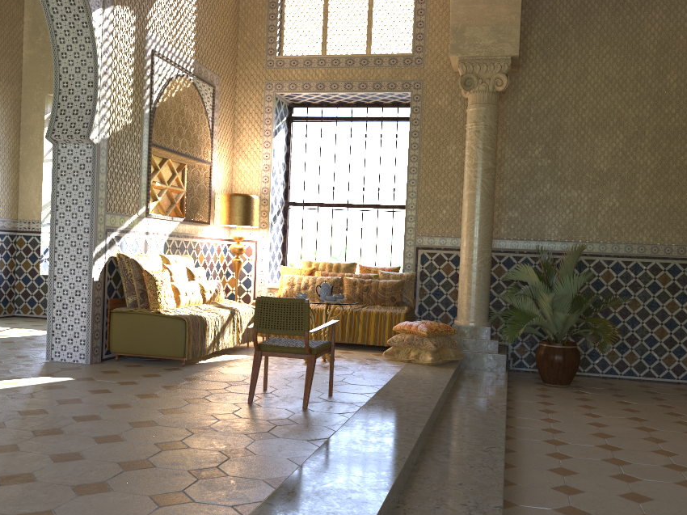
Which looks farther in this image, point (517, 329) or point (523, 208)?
point (523, 208)

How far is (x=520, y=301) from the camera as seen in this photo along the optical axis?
40.3 feet

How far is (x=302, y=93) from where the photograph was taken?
14.7 meters

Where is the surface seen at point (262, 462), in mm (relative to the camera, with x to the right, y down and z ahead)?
(-654, 1654, 5730)

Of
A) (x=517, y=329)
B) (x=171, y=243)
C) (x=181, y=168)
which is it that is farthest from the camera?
(x=181, y=168)

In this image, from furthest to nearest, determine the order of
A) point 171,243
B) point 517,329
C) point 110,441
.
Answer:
point 171,243 → point 517,329 → point 110,441

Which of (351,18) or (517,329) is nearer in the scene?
(517,329)

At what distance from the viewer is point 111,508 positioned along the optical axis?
4.60 m

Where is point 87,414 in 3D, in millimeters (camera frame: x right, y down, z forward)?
(-2554, 1567, 7139)

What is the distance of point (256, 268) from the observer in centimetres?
1484

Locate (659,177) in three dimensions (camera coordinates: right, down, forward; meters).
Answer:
(5.79, -1.46, 13.07)

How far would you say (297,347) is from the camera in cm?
812

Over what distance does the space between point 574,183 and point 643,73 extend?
232 cm

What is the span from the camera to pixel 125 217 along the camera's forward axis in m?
10.9

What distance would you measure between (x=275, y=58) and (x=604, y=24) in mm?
6416

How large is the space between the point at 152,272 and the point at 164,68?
3664mm

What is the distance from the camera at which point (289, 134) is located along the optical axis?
618 inches

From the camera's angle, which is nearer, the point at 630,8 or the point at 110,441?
the point at 110,441

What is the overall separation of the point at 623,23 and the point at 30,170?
41.6 feet

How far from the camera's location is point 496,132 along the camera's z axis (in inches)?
513

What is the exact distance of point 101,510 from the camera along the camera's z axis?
455cm

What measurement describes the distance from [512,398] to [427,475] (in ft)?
16.5

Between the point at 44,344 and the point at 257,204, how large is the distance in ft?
15.2
